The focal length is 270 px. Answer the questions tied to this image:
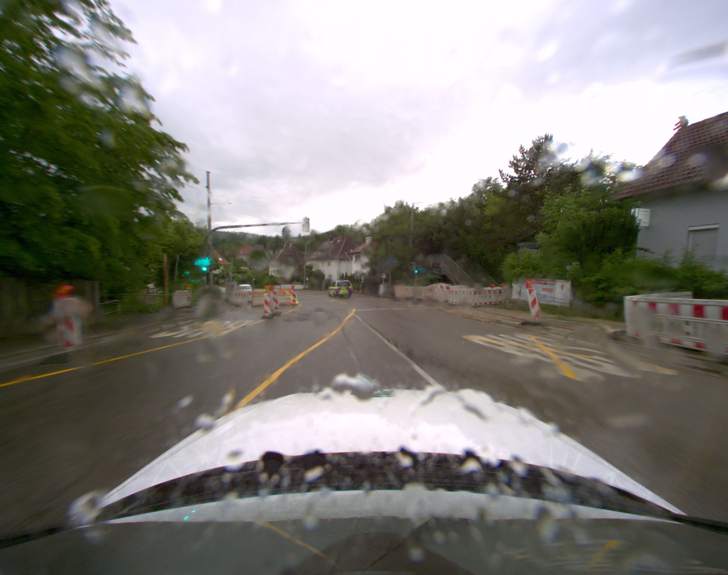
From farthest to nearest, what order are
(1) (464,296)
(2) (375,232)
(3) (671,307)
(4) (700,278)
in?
(2) (375,232)
(1) (464,296)
(4) (700,278)
(3) (671,307)

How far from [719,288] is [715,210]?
3674mm

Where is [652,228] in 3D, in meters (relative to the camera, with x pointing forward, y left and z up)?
(11.38, -11.84, 2.35)

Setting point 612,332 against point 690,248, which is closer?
point 612,332

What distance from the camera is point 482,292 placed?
17108 millimetres

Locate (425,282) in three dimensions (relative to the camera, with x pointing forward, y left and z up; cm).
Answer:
(2603, -541, 30)

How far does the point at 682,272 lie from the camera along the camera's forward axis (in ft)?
28.9

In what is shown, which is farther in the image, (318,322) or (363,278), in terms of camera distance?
(363,278)

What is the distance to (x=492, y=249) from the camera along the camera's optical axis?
2476 cm

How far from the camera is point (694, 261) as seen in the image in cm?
873

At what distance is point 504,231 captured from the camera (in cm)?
2744

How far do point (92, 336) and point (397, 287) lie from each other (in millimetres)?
22617

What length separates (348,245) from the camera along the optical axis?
57370mm

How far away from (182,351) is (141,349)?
1.06 meters

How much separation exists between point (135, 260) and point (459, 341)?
17.1 metres

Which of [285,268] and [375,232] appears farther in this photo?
[285,268]

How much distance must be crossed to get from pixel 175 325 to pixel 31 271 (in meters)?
4.19

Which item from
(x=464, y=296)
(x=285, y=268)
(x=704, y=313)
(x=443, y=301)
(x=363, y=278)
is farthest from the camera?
(x=285, y=268)

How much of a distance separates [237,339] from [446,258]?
24602mm

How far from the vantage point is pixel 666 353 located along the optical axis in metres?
5.59

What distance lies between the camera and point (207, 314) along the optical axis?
1409cm

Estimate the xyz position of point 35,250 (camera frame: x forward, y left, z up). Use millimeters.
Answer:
(7362, 9015, 960)

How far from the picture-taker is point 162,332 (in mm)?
9476
